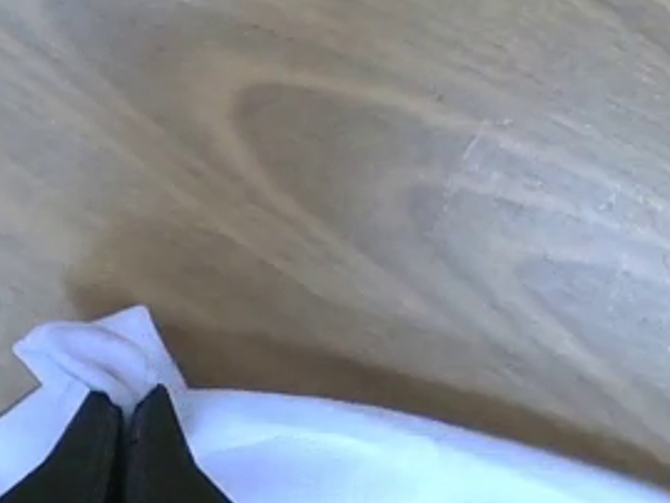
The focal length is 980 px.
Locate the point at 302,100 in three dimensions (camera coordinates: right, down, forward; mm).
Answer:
(-6, -25, 166)

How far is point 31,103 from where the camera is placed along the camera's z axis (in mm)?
160

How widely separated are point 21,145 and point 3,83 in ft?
0.04

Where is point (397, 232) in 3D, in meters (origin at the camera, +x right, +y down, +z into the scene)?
(0.010, -0.003, 0.173)

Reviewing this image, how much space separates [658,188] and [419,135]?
42 millimetres

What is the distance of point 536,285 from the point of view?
17.8cm

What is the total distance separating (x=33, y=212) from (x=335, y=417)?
0.06 m

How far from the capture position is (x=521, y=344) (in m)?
0.18

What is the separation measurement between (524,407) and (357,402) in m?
0.03

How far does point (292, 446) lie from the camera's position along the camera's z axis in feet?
0.56

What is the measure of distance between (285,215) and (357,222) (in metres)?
0.01

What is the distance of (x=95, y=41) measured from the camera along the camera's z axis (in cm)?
16.0

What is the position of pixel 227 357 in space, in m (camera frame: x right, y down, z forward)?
(-0.019, 0.019, 0.174)

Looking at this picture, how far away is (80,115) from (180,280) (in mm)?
33

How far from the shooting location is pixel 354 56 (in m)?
0.17

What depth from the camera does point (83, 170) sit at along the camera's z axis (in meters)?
0.16

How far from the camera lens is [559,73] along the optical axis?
0.17 meters

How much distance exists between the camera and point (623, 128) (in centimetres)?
17.4
